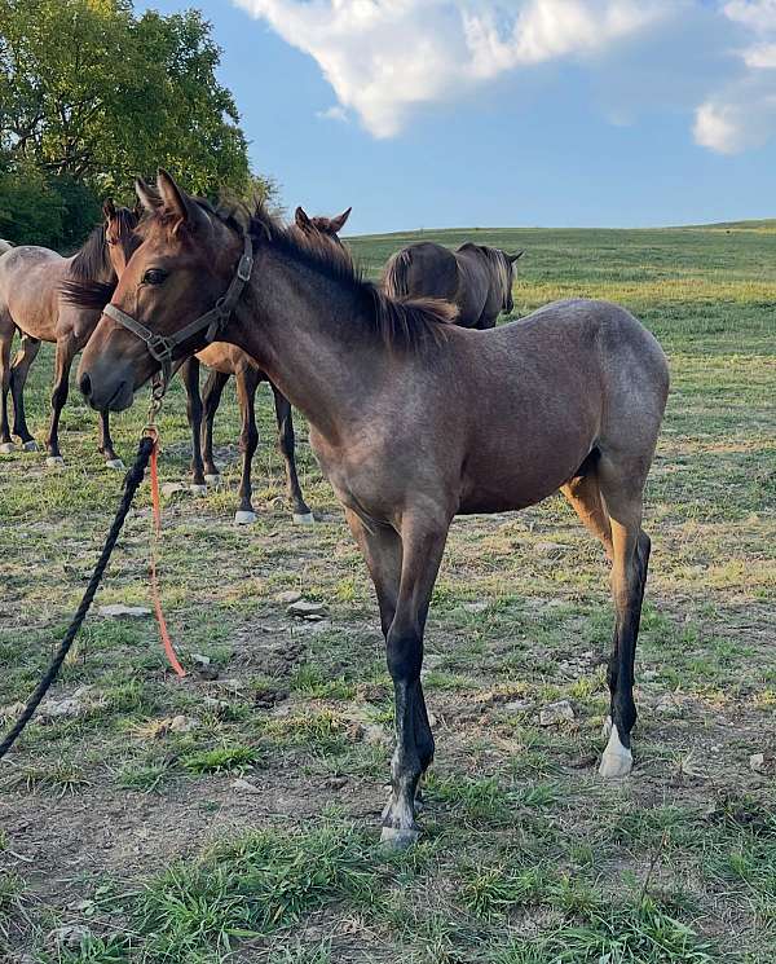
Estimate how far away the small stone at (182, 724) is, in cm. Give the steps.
Edges: (169, 726), (198, 724)
Real span: about 13.5 cm
Span in pixels = sqrt((198 - 169)^2 + (726 - 724)^2) = 29 px
Focal length: about 850 px
Depth = focal length * real span / span in pixels = 850 * 13.5 / 29 = 395.7 cm
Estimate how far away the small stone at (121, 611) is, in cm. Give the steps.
Edges: (97, 611), (152, 611)
Real span: about 33.1 cm
Span in pixels = 152 - 97 = 55 px
Depth = focal length * real span / span in pixels = 850 * 33.1 / 55 = 511.5 cm
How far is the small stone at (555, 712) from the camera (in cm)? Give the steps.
Edges: (538, 719), (575, 712)
Real span: about 17.4 cm
Span in pixels = sqrt((575 - 538)^2 + (719 - 712)^2) = 38 px
Depth = focal length * real span / span in pixels = 850 * 17.4 / 38 = 389.2 cm
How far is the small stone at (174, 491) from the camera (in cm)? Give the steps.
Edges: (160, 492), (187, 486)
Real span: about 25.2 cm
Span in pixels = sqrt((187 - 160)^2 + (492 - 486)^2) = 28 px
Depth = focal length * real span / span in pixels = 850 * 25.2 / 28 = 765.0 cm
